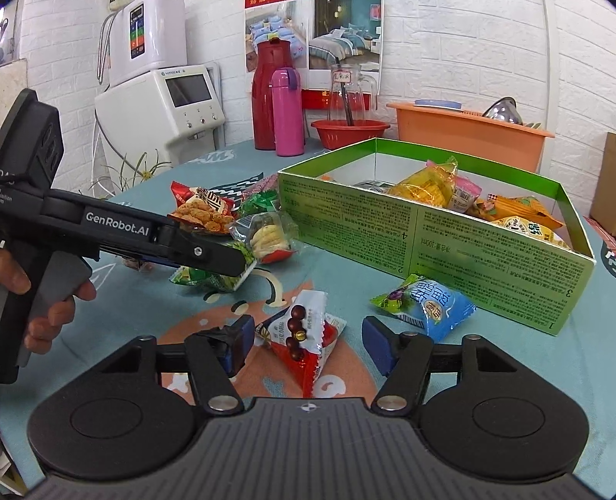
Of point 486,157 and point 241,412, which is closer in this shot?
point 241,412

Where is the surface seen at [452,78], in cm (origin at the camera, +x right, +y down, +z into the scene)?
(34.4, -41.4, 54.0)

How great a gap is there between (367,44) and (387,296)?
2.137 feet

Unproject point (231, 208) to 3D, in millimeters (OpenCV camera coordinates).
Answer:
(-99, -52, 352)

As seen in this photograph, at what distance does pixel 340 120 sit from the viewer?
0.641 m

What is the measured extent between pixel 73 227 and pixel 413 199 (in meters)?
0.241

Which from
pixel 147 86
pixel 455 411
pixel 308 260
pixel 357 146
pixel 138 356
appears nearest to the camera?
pixel 455 411

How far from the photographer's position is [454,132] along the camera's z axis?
1.317 feet

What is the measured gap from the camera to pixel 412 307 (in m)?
0.175

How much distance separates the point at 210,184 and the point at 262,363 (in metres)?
0.377

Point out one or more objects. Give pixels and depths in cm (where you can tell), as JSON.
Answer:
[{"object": "green pea packet", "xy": [203, 278]}, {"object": "green box", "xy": [442, 234], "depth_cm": 18.3}]

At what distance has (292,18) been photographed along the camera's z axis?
58.1 centimetres

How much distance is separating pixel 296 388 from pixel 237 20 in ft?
3.060

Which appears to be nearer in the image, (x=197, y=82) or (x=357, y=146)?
(x=357, y=146)

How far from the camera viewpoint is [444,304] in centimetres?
16.5

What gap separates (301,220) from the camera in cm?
26.8

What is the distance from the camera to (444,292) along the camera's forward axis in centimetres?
17.0

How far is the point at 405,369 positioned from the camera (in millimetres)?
70
